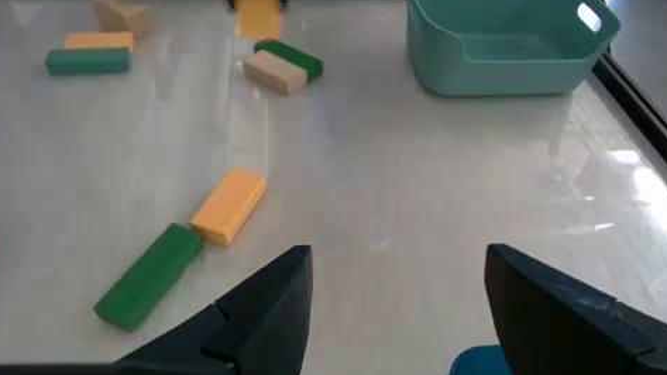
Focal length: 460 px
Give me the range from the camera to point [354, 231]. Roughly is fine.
Approximately 34 centimetres.
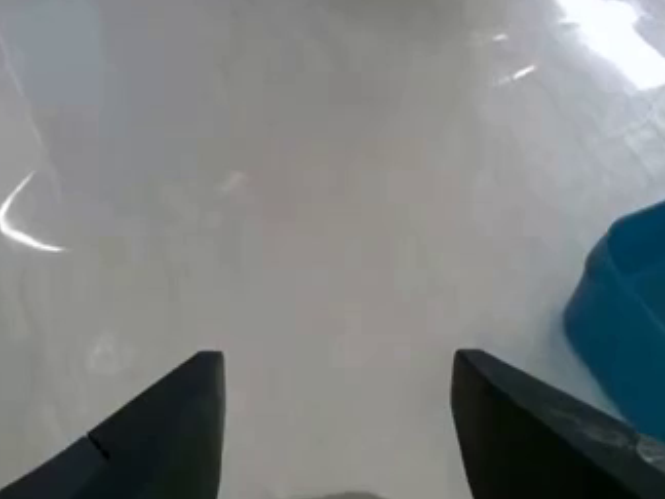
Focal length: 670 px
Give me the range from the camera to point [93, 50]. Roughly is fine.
Approximately 40 centimetres.
